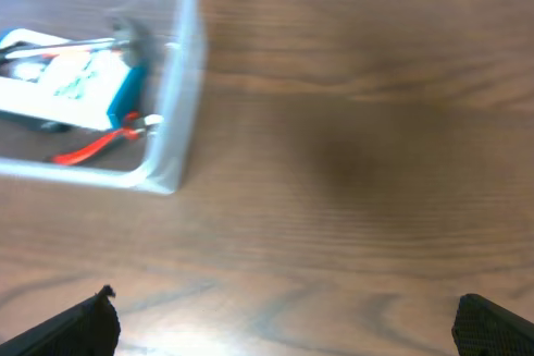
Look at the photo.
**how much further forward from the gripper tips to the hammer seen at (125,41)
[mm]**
302

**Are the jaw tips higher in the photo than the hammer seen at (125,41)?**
no

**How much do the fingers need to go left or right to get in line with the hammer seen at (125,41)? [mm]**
left by 156

